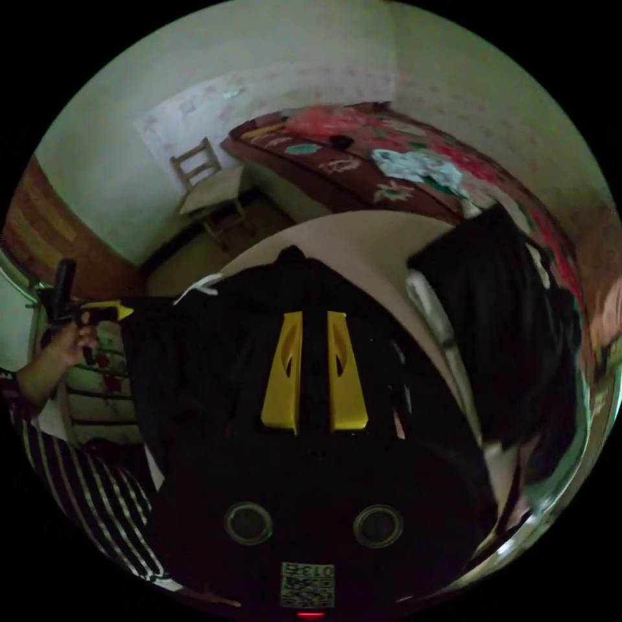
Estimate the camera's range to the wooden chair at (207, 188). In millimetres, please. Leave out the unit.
983

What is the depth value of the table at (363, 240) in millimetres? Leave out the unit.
321

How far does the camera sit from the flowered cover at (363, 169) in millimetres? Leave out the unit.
492

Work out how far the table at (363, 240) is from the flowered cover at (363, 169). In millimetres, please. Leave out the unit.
403

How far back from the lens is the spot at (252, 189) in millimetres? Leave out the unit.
1353

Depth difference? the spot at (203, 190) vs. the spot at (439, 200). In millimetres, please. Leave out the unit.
584

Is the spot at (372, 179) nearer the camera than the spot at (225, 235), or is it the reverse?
spot at (372, 179)

